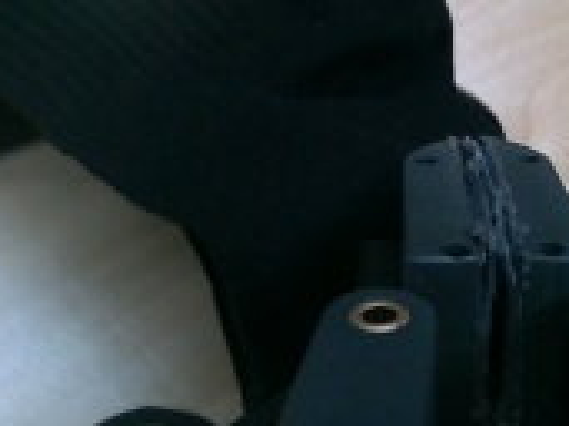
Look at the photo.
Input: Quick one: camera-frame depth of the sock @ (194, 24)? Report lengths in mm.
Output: 150 millimeters
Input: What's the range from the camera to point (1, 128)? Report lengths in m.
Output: 0.185 meters
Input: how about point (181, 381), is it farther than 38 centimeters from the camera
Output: No
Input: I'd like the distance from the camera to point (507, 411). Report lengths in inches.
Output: 3.3 inches
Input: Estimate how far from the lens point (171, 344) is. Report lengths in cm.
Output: 17.7 centimeters
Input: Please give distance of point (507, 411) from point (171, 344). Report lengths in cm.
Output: 10.7 centimeters
